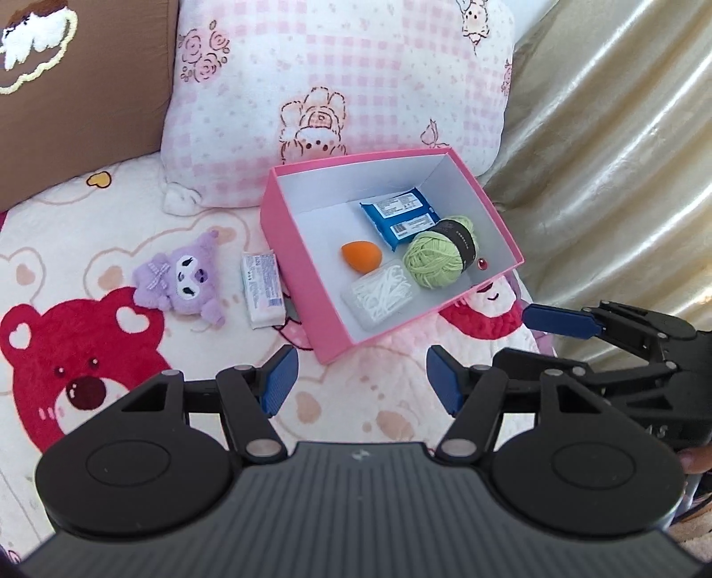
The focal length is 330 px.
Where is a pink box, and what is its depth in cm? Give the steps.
Location: (312, 213)
Edges: (347, 155), (423, 315)
Size in pixels = √((423 − 347)² + (315 − 155)²) = 177 px
Physical size ≈ 21.9 cm
Depth = focal length × physical size / size in pixels = 330 × 21.9 / 177 = 40.8 cm
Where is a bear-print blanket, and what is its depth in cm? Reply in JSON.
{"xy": [78, 344], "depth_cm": 25.4}
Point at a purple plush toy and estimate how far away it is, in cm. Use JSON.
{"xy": [181, 279], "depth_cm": 30.7}
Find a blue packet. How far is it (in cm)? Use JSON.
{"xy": [404, 215], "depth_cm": 46.5}
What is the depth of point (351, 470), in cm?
5.5
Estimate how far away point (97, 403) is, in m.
0.241
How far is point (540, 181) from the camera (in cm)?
73.1
